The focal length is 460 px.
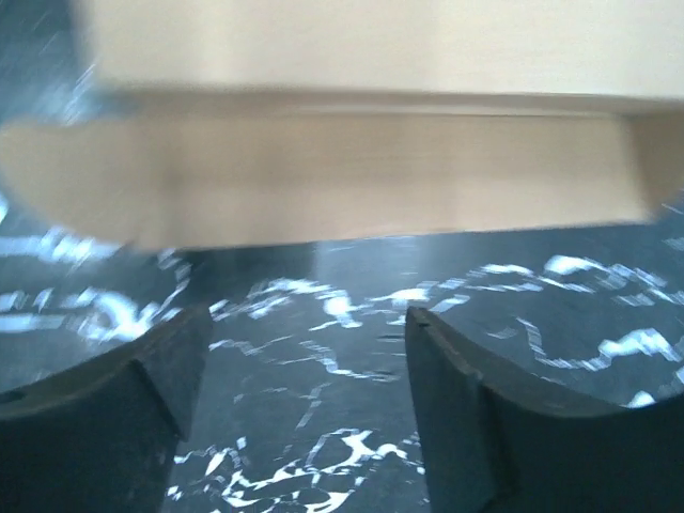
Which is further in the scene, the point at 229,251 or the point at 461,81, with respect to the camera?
the point at 229,251

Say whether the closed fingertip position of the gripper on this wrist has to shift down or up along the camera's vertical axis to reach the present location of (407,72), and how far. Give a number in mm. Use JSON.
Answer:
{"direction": "up", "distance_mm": 79}

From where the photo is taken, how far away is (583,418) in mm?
49

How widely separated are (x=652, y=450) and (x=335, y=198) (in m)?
0.186

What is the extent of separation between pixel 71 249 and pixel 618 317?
0.310 metres

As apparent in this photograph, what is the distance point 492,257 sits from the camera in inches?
10.12

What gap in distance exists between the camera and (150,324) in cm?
20.9

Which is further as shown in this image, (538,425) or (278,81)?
(278,81)

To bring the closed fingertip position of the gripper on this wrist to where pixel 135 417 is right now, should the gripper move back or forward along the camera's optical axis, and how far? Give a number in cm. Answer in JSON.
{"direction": "back", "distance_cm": 6.1}

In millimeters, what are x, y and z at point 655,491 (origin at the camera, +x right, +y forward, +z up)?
(29, 43, -21)

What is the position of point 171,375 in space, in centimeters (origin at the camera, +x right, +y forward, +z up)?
(-4.1, 10.9, -2.8)

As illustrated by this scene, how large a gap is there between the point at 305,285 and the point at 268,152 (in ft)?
0.217

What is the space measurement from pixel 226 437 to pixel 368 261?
0.377ft

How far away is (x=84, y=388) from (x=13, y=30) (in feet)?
0.540

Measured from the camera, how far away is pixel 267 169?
20.9 centimetres

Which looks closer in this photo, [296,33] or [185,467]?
[296,33]

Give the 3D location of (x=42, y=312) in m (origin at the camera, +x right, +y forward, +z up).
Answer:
(-0.129, 0.194, -0.024)

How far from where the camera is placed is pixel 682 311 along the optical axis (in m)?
0.312

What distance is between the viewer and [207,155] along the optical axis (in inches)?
7.88

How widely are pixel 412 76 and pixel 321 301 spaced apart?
4.70 inches

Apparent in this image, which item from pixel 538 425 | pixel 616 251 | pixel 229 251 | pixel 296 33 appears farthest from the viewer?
pixel 616 251

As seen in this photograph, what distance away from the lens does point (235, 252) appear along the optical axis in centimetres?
21.4

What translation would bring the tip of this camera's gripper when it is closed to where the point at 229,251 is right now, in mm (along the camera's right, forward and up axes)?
(-40, 64, 21)

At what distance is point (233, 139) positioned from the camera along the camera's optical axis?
202mm

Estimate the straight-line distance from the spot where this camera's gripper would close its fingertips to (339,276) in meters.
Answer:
0.085

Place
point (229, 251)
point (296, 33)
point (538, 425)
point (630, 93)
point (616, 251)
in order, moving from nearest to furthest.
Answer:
point (538, 425) → point (296, 33) → point (630, 93) → point (229, 251) → point (616, 251)

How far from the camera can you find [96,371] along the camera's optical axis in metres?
0.088
